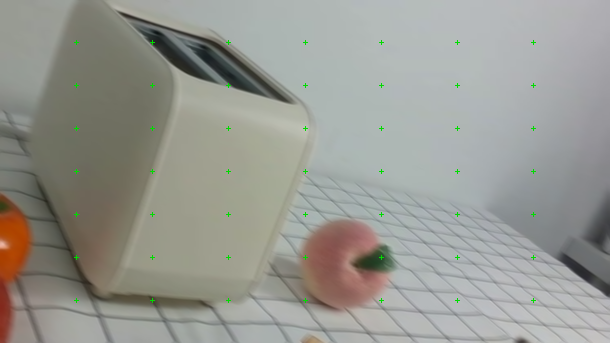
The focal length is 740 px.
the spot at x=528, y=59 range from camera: 1.091 metres
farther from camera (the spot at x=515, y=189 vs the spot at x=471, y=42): The spot at x=515, y=189
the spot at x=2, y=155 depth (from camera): 0.624 metres
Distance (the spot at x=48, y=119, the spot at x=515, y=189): 0.839 metres
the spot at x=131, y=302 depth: 0.477 metres
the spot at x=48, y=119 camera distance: 0.582 metres
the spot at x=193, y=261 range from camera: 0.483 metres
